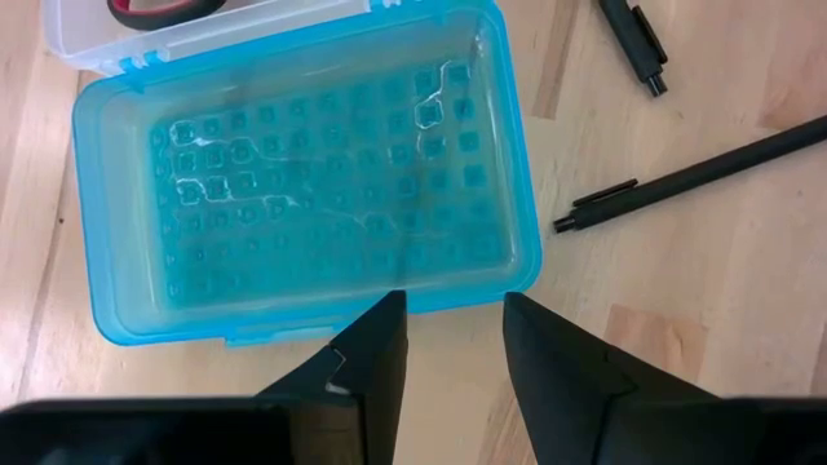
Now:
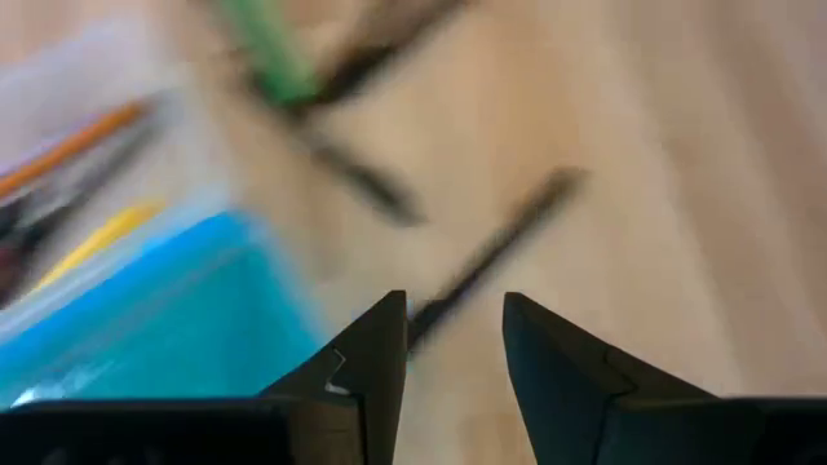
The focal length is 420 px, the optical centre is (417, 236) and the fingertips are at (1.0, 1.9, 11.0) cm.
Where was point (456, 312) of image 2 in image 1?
[663, 206]
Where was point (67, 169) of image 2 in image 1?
out of view
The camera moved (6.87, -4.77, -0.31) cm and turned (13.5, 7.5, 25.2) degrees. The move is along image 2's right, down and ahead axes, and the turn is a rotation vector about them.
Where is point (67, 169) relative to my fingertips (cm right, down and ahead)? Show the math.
Same point in image 1: out of view, so can't triangulate
Depth by eye ≈ 23.9 cm
Right of the camera ≈ -20.2 cm
Down from the camera ≈ -3.9 cm
From the fingertips = (right, down, depth) - fingertips = (-20.2, -3.9, 23.9) - (1.0, 1.9, 11.0) = (-21.2, -5.8, 12.9) cm
Between the fingers? no
